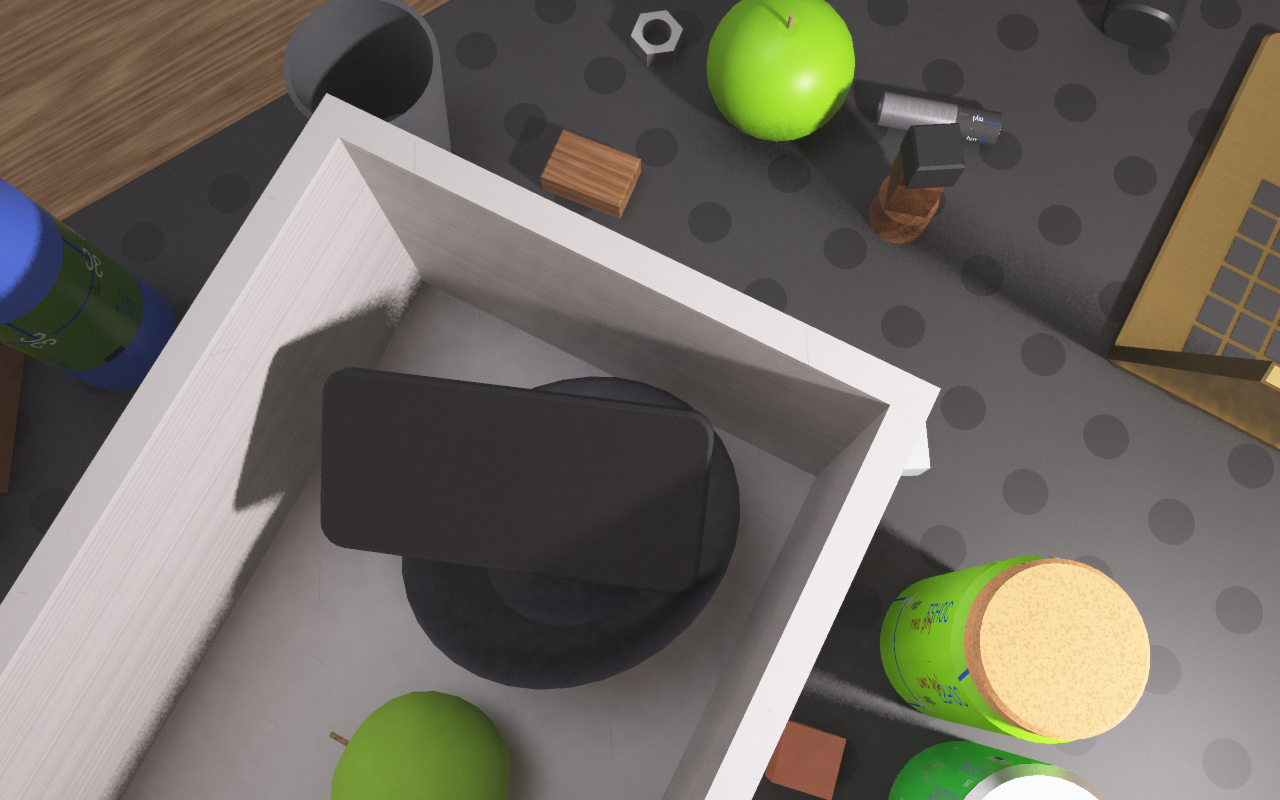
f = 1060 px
Operator: From where this photo was taken, how far away is the phone at pixel (515, 478)? Use inches. Return JSON.
Robot: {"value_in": 16.7}
Operator: Straight-line distance, the jar at pixel (1019, 649) to the phone at pixel (515, 478)? Use inches. Return JSON.
Robot: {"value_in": 7.9}
Operator: how far is it the spot at pixel (148, 617) to the nut at pixel (656, 26)
Use inches. Return JSON.
Robot: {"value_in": 15.9}
Operator: What depth would a depth sensor at the camera report for the cup at pixel (370, 65)? Use inches. Return JSON.
Robot: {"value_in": 21.7}
Operator: Could you estimate how far the jar at pixel (1019, 649) is from the camera? Use inches. Return JSON.
Robot: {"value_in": 15.1}
